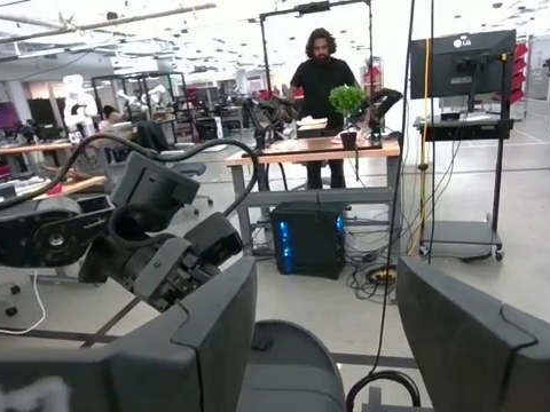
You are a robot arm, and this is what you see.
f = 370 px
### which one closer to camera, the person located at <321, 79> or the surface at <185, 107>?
The person located at <321, 79> is the nearer one.

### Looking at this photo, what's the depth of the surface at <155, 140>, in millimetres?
Estimated at 3981 millimetres.

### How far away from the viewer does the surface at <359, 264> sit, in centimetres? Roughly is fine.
About 268 centimetres.

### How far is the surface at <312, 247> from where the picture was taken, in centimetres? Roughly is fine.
I'd say 258 centimetres.

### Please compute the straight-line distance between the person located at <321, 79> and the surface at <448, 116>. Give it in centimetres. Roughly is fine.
About 96 centimetres apart.

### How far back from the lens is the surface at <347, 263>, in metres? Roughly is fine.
Close to 2.72 metres.

